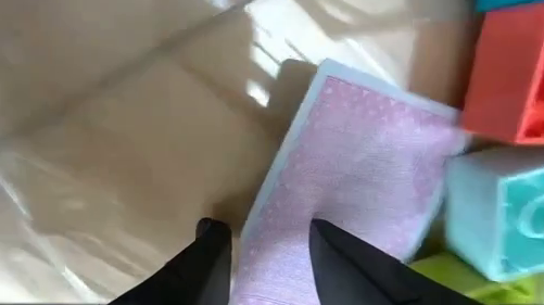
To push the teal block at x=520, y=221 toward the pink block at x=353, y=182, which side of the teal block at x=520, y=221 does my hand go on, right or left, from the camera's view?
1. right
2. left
1
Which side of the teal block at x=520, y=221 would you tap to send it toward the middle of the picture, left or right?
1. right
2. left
1
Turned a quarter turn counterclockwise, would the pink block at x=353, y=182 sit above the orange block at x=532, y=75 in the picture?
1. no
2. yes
1
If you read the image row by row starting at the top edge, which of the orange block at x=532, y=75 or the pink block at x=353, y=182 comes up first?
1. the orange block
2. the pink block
1
